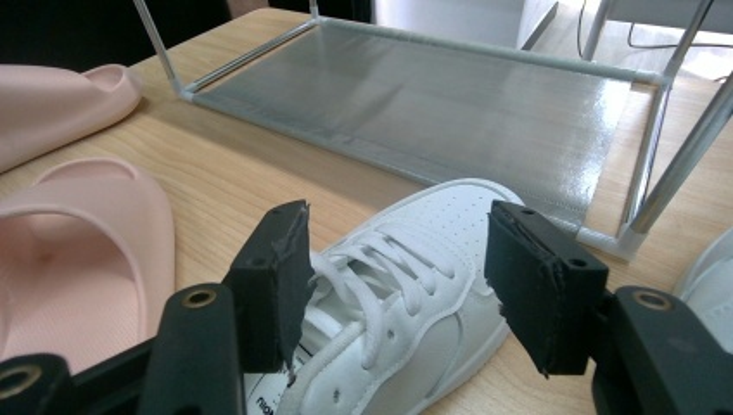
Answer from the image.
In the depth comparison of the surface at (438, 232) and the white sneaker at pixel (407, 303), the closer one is the white sneaker at pixel (407, 303).
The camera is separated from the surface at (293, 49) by 20.6 inches.
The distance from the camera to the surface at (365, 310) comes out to 5.1 inches.
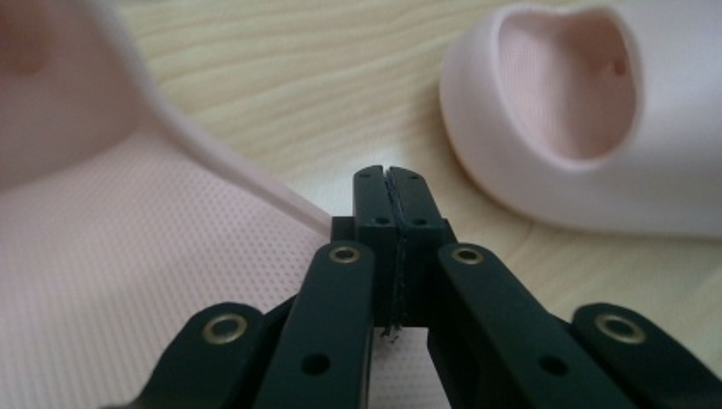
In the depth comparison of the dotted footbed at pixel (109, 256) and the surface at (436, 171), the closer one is the dotted footbed at pixel (109, 256).
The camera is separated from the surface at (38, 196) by 4.8 inches.
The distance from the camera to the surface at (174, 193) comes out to 5.2 inches.
